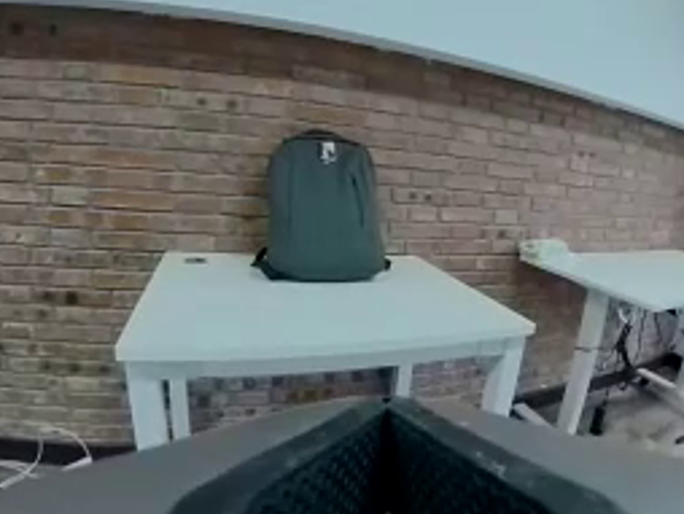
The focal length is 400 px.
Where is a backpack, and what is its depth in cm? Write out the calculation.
Location: (324, 211)
Edge pixels: (270, 205), (375, 205)
Size in the image = 375 − 270 = 105 px
Actual size ≈ 26.9 cm
Depth = focal length × actual size ÷ size in the image = 400 × 26.9 ÷ 105 = 102.5 cm
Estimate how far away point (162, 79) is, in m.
1.033
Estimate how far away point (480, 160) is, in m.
1.429
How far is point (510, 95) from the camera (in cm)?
143.6
